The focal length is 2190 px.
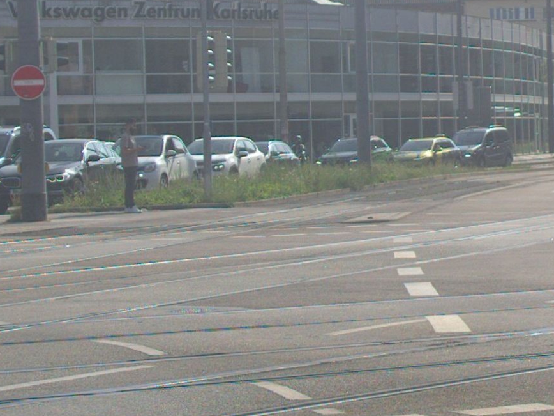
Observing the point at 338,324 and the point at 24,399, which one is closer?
the point at 24,399

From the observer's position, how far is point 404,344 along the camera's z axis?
15115 millimetres

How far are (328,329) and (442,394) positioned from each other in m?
4.18

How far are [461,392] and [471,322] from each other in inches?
164

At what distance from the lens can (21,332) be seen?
16860mm

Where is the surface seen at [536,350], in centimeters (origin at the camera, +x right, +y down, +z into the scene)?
(170, 93, 1433)

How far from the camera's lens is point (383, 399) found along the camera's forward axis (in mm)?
11854

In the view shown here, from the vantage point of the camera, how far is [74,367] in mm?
14117

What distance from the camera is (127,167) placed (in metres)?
44.2

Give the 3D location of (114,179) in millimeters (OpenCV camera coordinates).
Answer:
(-3186, -550, 43018)

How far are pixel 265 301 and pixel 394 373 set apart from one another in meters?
6.11

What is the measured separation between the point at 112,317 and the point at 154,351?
3325 mm

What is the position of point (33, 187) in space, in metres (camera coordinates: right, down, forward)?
(-4.91, -0.41, 44.24)

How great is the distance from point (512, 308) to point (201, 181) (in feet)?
95.7

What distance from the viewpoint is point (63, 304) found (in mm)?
19883

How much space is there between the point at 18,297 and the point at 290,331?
5164mm

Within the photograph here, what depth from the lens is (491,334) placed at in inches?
611

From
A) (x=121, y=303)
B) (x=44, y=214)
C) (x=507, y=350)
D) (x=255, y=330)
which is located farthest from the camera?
(x=44, y=214)

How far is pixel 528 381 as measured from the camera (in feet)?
41.6

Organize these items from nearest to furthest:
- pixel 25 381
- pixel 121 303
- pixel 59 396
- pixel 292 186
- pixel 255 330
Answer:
pixel 59 396
pixel 25 381
pixel 255 330
pixel 121 303
pixel 292 186

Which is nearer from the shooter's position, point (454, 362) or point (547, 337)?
point (454, 362)

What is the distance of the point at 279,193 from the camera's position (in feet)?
151
